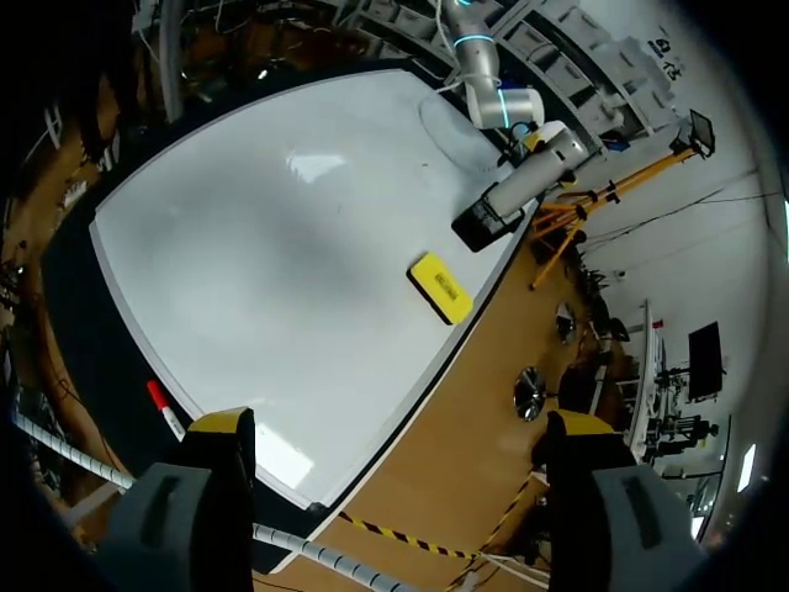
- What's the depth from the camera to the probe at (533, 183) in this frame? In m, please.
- about 0.302 meters
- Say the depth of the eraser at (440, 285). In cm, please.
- about 38.1 centimeters
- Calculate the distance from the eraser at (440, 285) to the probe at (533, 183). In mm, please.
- about 205 millimeters
